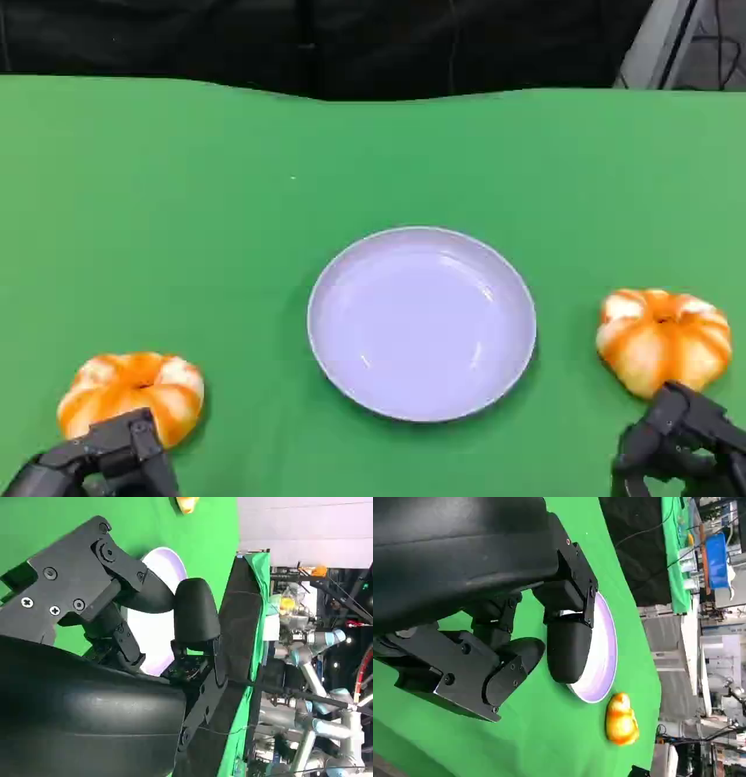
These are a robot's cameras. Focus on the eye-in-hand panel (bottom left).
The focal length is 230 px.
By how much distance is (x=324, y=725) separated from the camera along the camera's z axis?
1.033 metres

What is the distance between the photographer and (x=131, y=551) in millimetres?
320

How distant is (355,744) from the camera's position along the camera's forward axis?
3.340 ft

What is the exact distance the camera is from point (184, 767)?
901 mm
